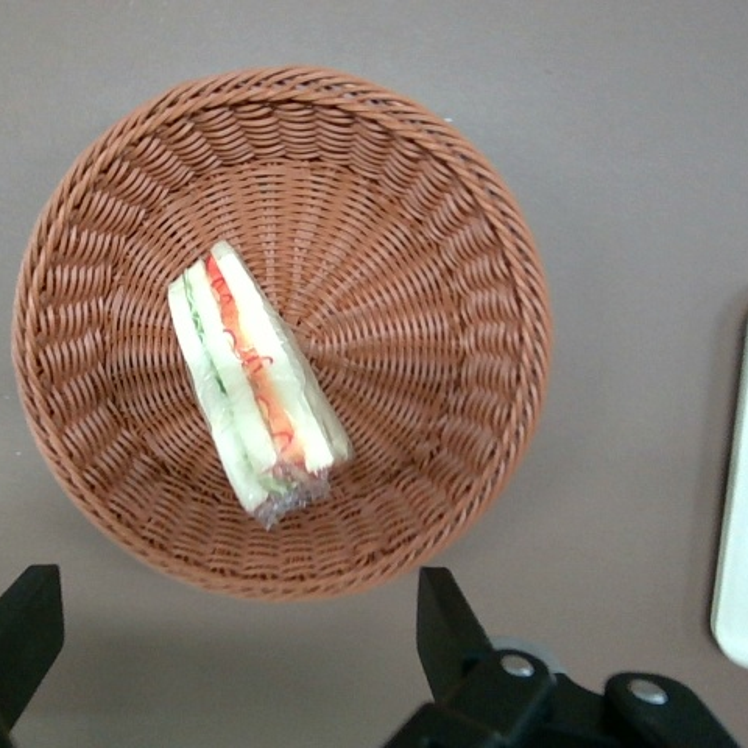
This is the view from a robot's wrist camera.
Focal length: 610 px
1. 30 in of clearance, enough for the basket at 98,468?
Yes.
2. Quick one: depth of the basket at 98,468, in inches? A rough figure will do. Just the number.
14
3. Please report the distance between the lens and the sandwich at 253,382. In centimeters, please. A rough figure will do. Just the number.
29
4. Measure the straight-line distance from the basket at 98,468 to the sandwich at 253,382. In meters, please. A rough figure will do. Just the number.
0.13
